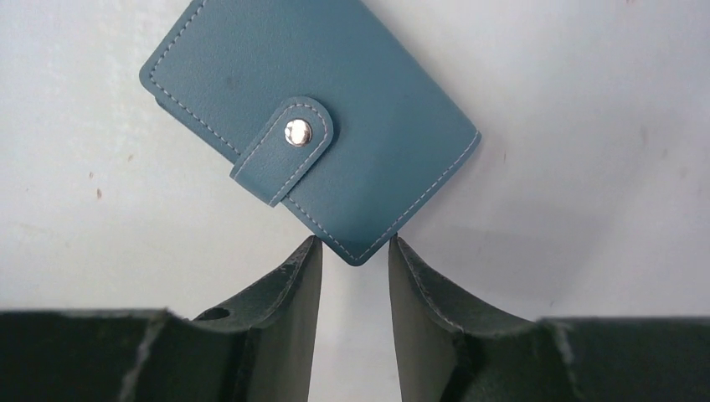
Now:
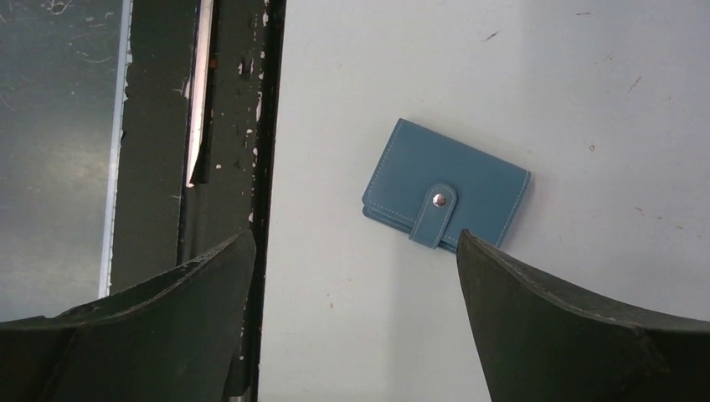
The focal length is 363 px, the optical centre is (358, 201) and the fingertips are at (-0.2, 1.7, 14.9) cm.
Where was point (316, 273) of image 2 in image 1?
[63, 134]
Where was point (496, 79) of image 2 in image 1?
out of view
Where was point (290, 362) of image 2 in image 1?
[31, 266]
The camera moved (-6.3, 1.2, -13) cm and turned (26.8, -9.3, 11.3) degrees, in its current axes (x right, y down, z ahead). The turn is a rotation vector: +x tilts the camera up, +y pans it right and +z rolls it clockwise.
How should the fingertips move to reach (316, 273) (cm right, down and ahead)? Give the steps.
Match in image 1: (63, 134)
Lens distortion: small
With the camera's turn undone = (63, 134) rotated by (-26.8, 9.3, -11.3) degrees = (146, 357)
Parallax in x = 146 - 316 = -170 px
Pixels from centre = 146 - 358 = -212 px
Depth = (focal length · move right - pixels from centre · move ahead) / parallax = (363 · (-6.3) - (-212) · (-13)) / (-170) = (-2286.9 - 2756) / (-170) = -5042.9 / (-170) = 29.7 cm
Right of the camera = (x - centre x) · depth / focal length = (316 - 358) · 29.7 / 363 = -3.4 cm
Down from the camera = (y - centre y) · depth / focal length = (273 - 201) · 29.7 / 363 = 5.9 cm
From the fingertips = (right, down, depth) - fingertips = (-3.4, 5.9, 29.7) - (-0.2, 1.7, 14.9) = (-3.2, 4.2, 14.8) cm
Between the fingers? no
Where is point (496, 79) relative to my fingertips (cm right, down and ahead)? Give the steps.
Match in image 1: out of view, so can't triangulate
Depth by eye ≈ 28.1 cm
Right of the camera ≈ 10.9 cm
Down from the camera ≈ -9.5 cm
From the fingertips = (right, down, depth) - fingertips = (10.9, -9.5, 28.1) - (-0.2, 1.7, 14.9) = (11.1, -11.2, 13.2) cm
Between the fingers? no
